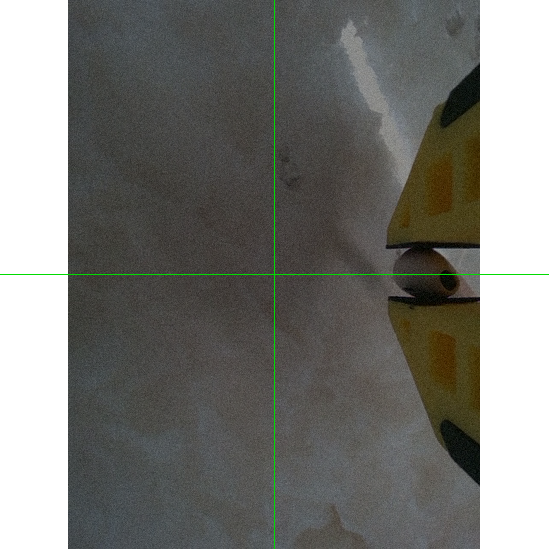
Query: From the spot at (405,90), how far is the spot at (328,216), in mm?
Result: 47 millimetres.
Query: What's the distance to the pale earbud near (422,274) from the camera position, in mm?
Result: 85 millimetres.
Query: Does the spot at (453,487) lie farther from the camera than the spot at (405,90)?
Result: Yes.
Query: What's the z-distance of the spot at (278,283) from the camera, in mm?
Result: 114 millimetres.
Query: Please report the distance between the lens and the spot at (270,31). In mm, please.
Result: 95 millimetres.
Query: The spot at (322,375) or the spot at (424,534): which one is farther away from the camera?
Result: The spot at (424,534).
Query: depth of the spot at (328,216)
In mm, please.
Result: 112 millimetres.
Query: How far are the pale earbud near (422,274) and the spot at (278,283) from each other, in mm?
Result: 47 millimetres.
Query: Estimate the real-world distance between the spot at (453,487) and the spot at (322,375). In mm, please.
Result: 96 millimetres.
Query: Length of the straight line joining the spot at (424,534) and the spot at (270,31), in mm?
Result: 219 millimetres.
